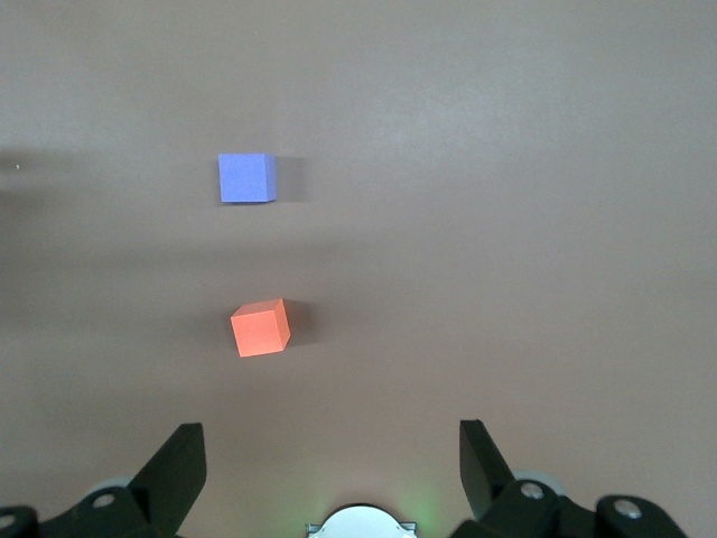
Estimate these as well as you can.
Prompt: Camera-to-spot at pixel (489, 461) range?
Response: Roughly 120 millimetres from the viewpoint.

Prompt: I need to know which of the spot at pixel (82, 380) and the orange block at pixel (261, 328) is farther from the camera.
Response: Probably the spot at pixel (82, 380).

Prompt: How far from the orange block at pixel (261, 328) is the purple block at pixel (245, 177)?
Response: I'd say 203 millimetres.

Prompt: Check whether the distance from the camera to the purple block at pixel (245, 177) is below 400 millimetres.
Response: No.

